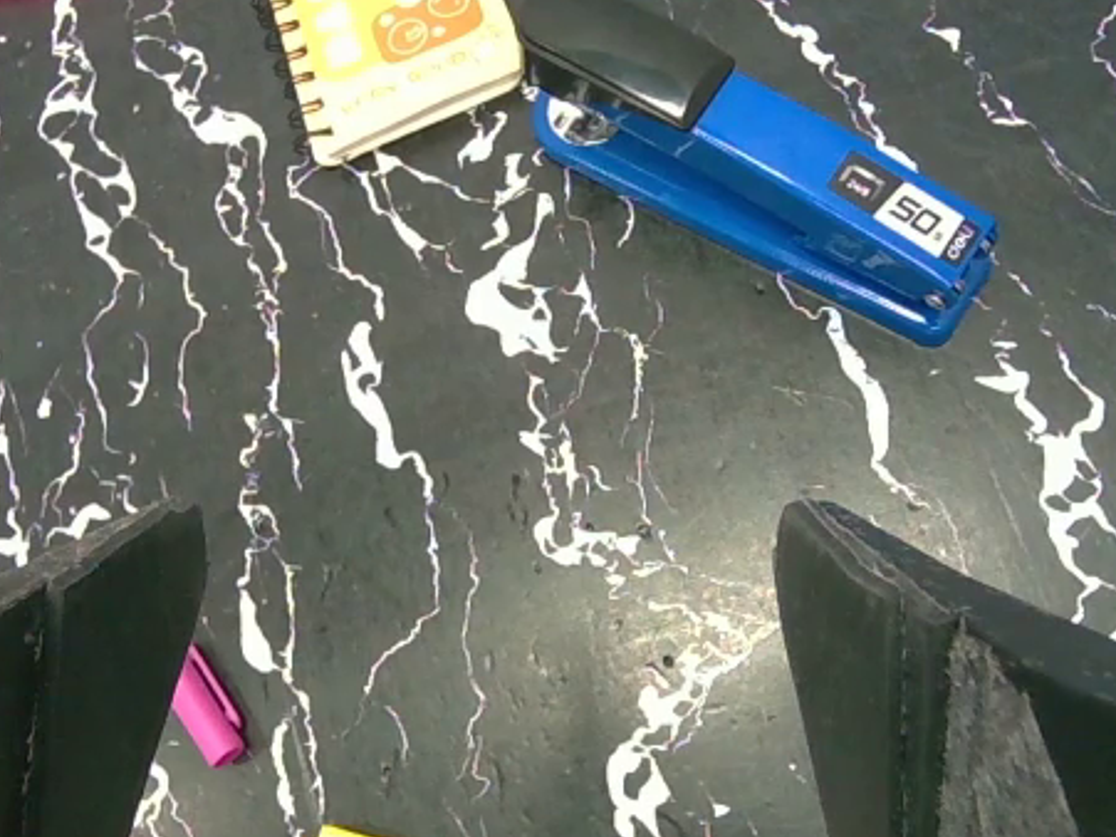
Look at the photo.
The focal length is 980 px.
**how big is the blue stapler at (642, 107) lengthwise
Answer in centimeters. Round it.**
about 15 cm

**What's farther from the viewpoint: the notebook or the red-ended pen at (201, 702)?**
the notebook

